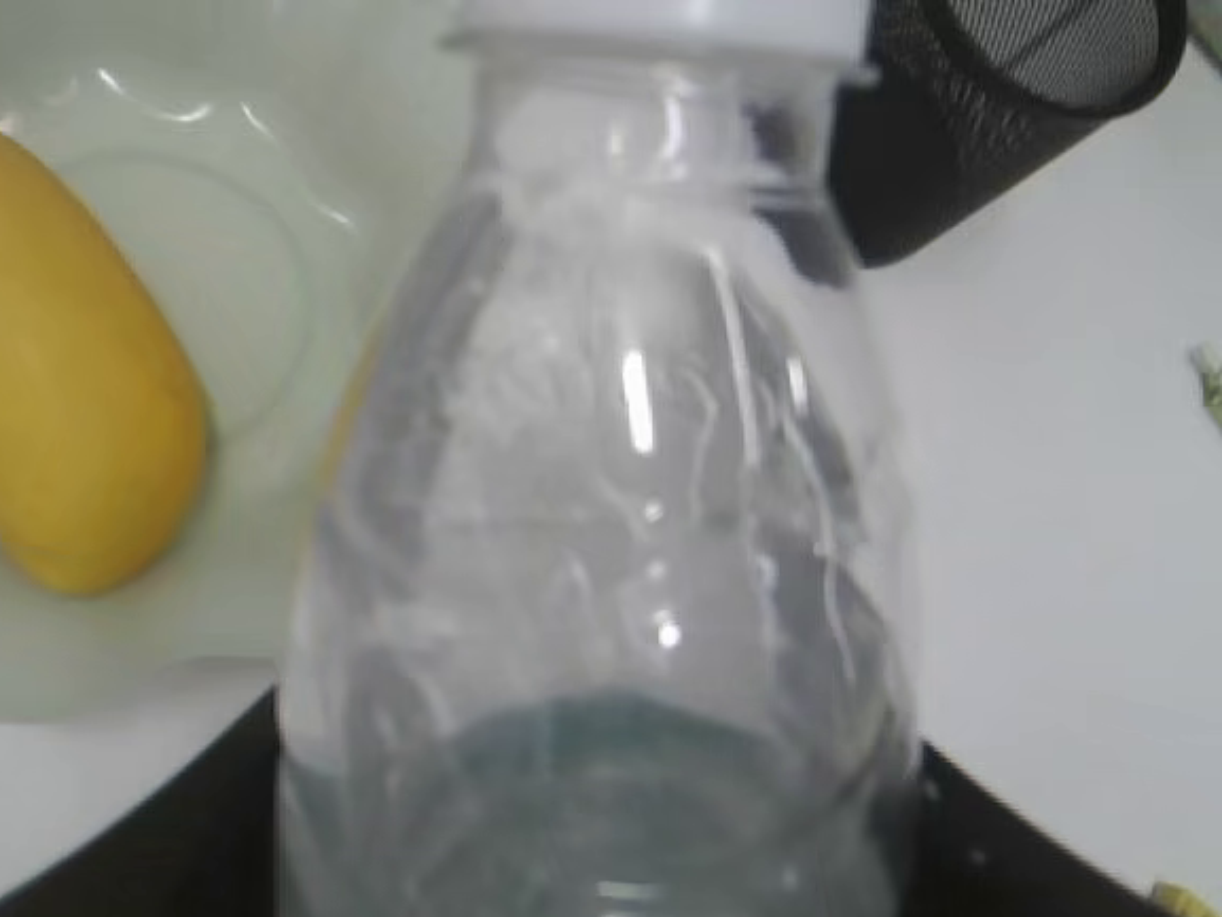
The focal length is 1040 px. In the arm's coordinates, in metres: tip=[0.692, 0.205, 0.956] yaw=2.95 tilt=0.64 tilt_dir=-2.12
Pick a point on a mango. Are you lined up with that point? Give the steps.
Mango: pixel (24, 358)
Spot straight below the gripper: (389, 721)
Error right in the image ≈ -0.091 m
Error up in the image ≈ 0.078 m
Image right, in the arm's axes = (cos(yaw), sin(yaw)) = (cos(2.95), sin(2.95)) = (-0.982, 0.190)
Image up, in the arm's axes = (-sin(yaw), cos(yaw)) = (-0.190, -0.982)
Move = error right · image right + error up · image up = -0.091 · (-0.982, 0.190) + 0.078 · (-0.190, -0.982) = (0.075, -0.094) m
Target = tip + move = (0.692, 0.205) + (0.075, -0.094) = (0.767, 0.111) m
Length of the move = √(0.075² + (-0.094)²) = 0.120 m
Lined up (within 0.02 m)? 0.120 ≥ 0.02, so no
